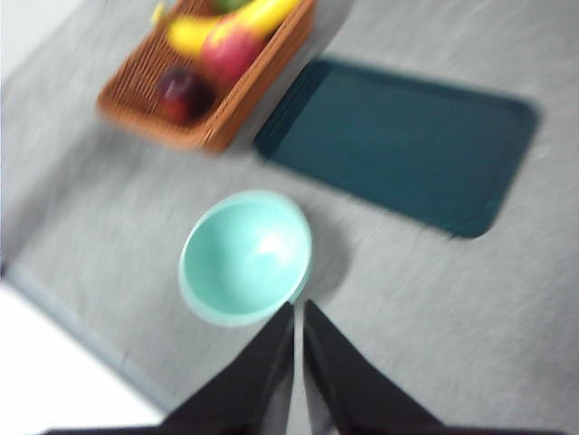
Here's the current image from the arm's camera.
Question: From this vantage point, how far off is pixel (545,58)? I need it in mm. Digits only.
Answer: 421

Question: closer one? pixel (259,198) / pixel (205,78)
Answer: pixel (259,198)

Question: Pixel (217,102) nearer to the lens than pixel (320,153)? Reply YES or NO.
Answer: NO

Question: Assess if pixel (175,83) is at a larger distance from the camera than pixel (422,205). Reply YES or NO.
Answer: YES

